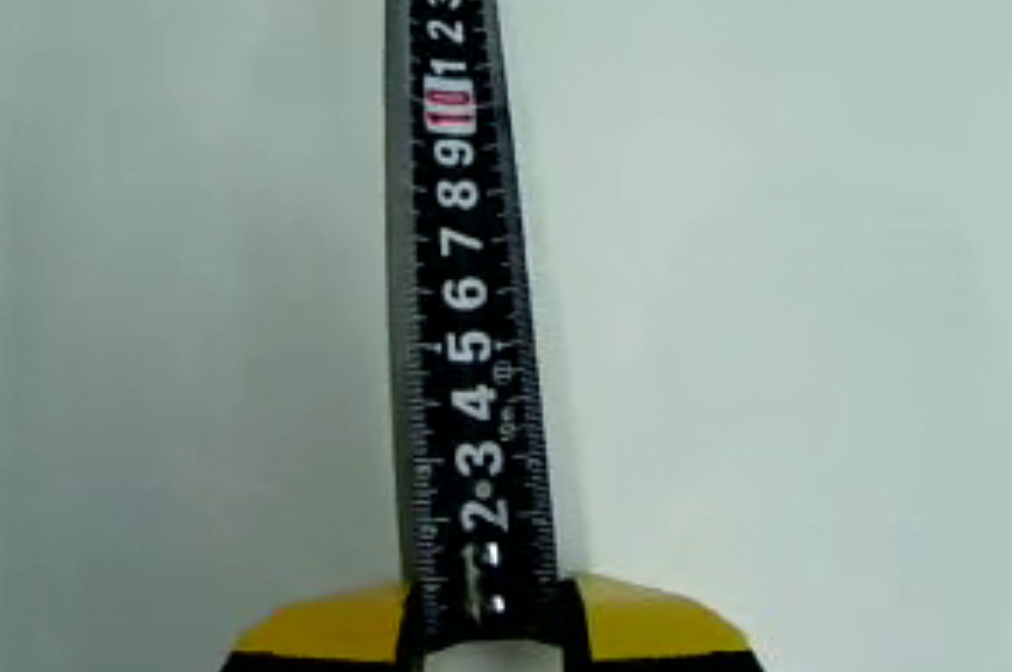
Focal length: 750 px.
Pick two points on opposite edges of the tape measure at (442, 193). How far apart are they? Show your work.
Physical size ≈ 2.4 cm
Endpoints: (394, 198), (516, 186)
Apparent size = √((516 - 394)² + (198 - 186)²) = 123 px
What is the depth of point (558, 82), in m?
0.165
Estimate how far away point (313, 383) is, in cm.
14.1
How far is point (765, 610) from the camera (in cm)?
12.3
